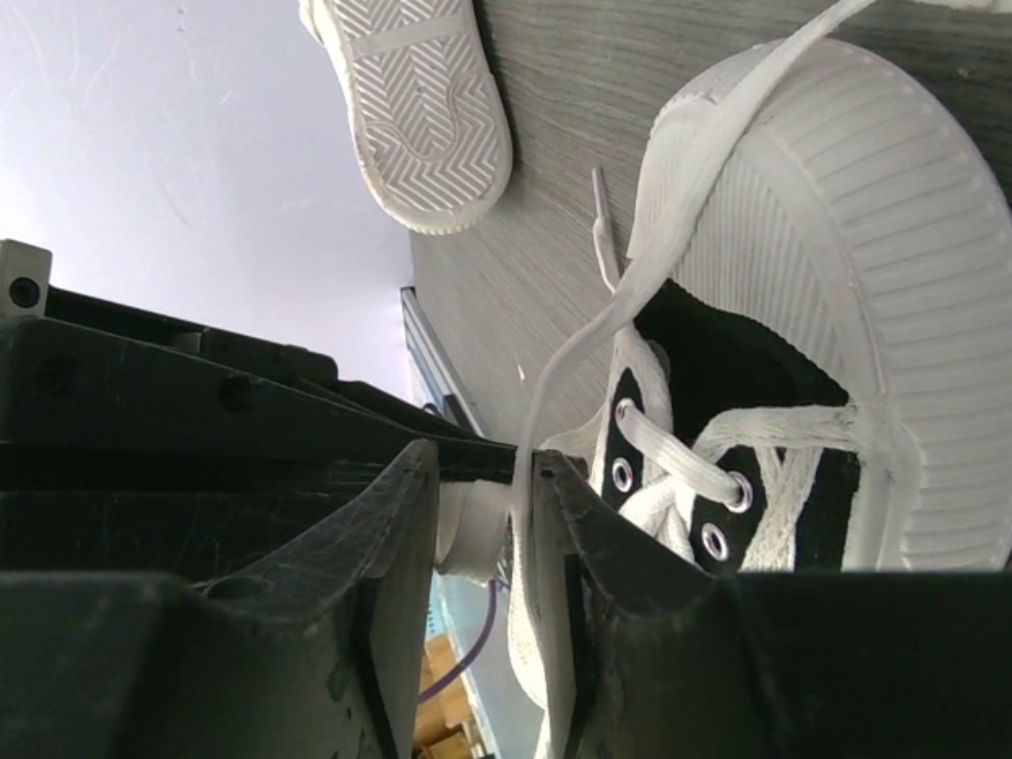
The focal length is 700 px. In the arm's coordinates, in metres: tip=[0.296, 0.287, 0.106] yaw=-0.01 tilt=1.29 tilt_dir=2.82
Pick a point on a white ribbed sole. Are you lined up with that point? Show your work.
White ribbed sole: at (858, 247)
Spot straight below the gripper: (482, 451)
Gap right in the image ≈ 0.027 m
Gap up in the image ≈ 0.051 m
Image right, in the arm's axes = (cos(yaw), sin(yaw)) = (cos(-0.01), sin(-0.01)) = (1.000, -0.010)
Image up, in the arm's axes = (-sin(yaw), cos(yaw)) = (0.010, 1.000)
Move = gap right × image right + gap up × image up = 0.027 × (1.000, -0.010) + 0.051 × (0.010, 1.000) = (0.028, 0.051) m
Target = tip + move = (0.296, 0.287) + (0.028, 0.051) = (0.324, 0.338) m
Length of the move = √(0.028² + 0.051²) = 0.058 m
Lined up (within 0.02 m)? 0.058 ≥ 0.02, so no
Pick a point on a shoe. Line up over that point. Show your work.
Shoe: at (394, 28)
Spot straight below the gripper: (482, 451)
Gap right in the image ≈ -0.271 m
Gap up in the image ≈ 0.047 m
Image right, in the arm's axes = (cos(yaw), sin(yaw)) = (cos(-0.01), sin(-0.01)) = (1.000, -0.010)
Image up, in the arm's axes = (-sin(yaw), cos(yaw)) = (0.010, 1.000)
Move = gap right × image right + gap up × image up = -0.271 × (1.000, -0.010) + 0.047 × (0.010, 1.000) = (-0.271, 0.050) m
Target = tip + move = (0.296, 0.287) + (-0.271, 0.050) = (0.025, 0.337) m
Length of the move = √((-0.271)² + 0.050²) = 0.276 m
Lined up already (within 0.02 m)? 0.276 ≥ 0.02, so no
